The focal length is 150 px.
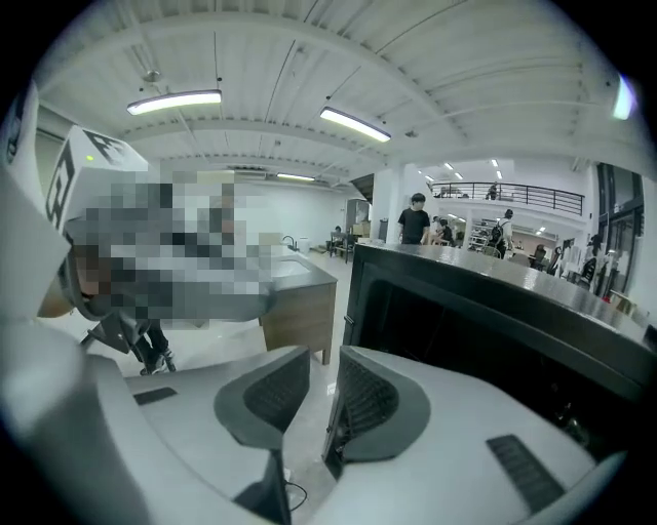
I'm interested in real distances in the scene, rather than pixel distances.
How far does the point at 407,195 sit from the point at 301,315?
13.404ft

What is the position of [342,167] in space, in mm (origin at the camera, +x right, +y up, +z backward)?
(509, 3129, -4350)

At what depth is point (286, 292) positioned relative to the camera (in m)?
0.834

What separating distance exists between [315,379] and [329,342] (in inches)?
12.54

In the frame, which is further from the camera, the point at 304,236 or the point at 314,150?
the point at 304,236

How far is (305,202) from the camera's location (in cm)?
526.3

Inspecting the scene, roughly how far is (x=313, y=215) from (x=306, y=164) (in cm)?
182.3

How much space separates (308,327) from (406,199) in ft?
12.624

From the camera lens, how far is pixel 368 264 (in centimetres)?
17.5

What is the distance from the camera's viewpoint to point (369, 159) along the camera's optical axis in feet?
11.474

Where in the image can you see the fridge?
(494, 307)

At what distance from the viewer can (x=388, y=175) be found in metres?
3.754

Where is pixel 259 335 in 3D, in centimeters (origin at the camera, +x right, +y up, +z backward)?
(-70.3, -72.0, -148.7)

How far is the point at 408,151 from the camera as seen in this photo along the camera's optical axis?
2.801 metres

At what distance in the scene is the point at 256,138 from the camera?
2594mm

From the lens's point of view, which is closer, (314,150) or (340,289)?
(340,289)

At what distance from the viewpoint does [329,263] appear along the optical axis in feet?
14.174

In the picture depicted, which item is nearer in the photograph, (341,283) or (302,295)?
(302,295)
